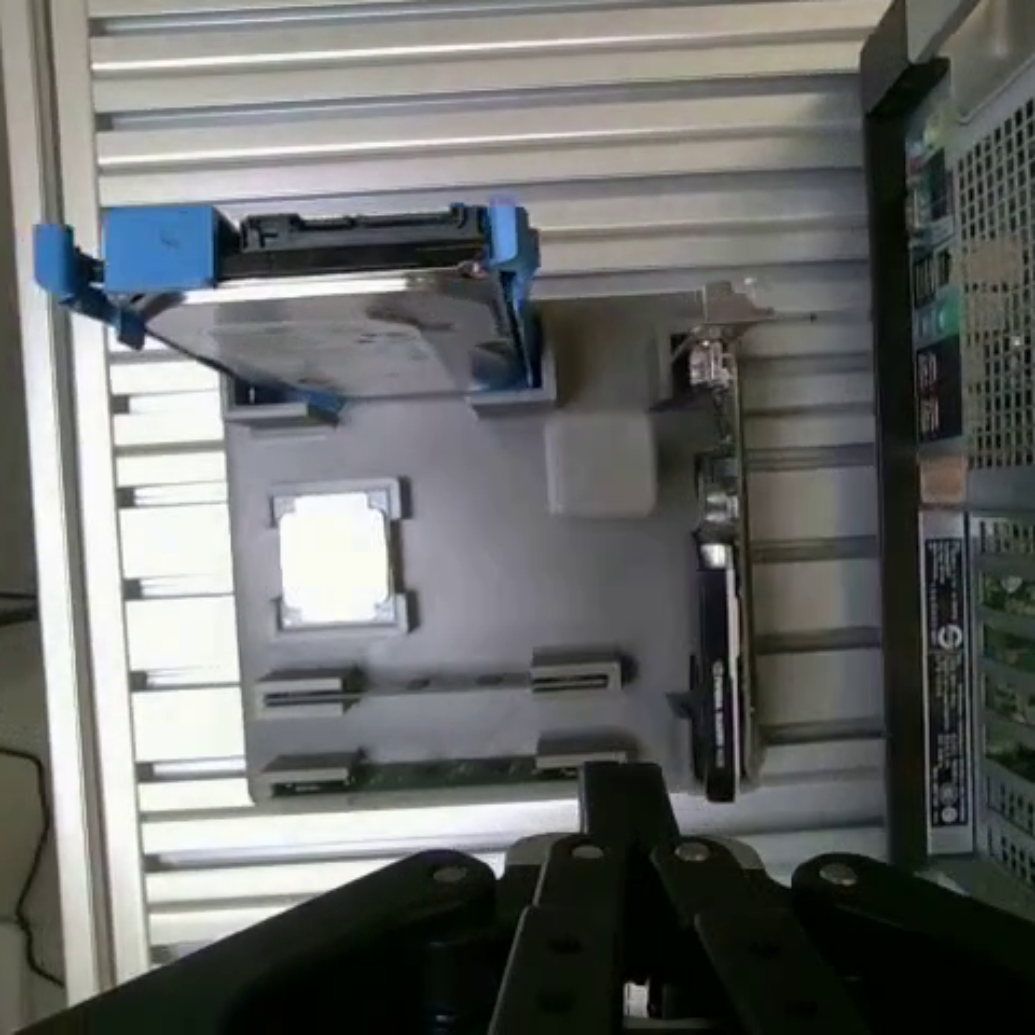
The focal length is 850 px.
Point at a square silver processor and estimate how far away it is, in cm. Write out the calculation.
Pixel: (335, 529)
Endpoints: (336, 486), (344, 628)
Apparent size = sqrt((344 - 336)^2 + (628 - 486)^2) = 142 px
Physical size: about 5.8 cm
Depth = focal length * physical size / apparent size = 850 * 5.8 / 142 = 34.7 cm
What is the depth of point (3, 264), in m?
1.22
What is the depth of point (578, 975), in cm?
7.9
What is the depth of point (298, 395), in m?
0.33
